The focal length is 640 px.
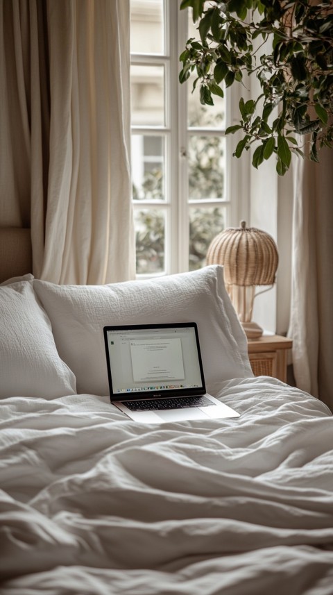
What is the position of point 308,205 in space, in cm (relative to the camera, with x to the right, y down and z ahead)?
(62, -41, 281)

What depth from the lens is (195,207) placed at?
3018 mm

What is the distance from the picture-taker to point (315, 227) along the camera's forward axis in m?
2.86

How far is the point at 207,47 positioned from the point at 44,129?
1164mm

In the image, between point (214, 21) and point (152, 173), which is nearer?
point (214, 21)

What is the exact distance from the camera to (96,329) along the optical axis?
6.77 ft

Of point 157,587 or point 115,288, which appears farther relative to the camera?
point 115,288

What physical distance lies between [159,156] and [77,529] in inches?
84.5

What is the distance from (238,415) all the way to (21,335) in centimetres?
68

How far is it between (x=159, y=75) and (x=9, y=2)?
76 cm

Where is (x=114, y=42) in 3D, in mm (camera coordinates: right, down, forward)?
(-204, -1006, 2518)

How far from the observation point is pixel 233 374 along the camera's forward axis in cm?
210

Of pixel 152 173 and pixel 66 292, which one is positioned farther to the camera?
pixel 152 173

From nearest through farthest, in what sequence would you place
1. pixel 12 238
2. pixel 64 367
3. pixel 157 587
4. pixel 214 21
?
1. pixel 157 587
2. pixel 214 21
3. pixel 64 367
4. pixel 12 238

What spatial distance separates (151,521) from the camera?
3.72 ft

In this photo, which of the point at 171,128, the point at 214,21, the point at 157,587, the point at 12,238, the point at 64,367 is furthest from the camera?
the point at 171,128

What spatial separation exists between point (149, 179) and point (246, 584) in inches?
88.7

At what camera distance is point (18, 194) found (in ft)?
8.21

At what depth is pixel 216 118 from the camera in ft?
9.96

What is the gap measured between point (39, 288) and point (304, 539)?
1343 millimetres

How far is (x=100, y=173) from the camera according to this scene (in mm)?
2553

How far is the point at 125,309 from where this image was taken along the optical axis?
2123 millimetres

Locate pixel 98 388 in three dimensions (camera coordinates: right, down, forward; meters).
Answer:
(-0.21, 0.28, 2.00)
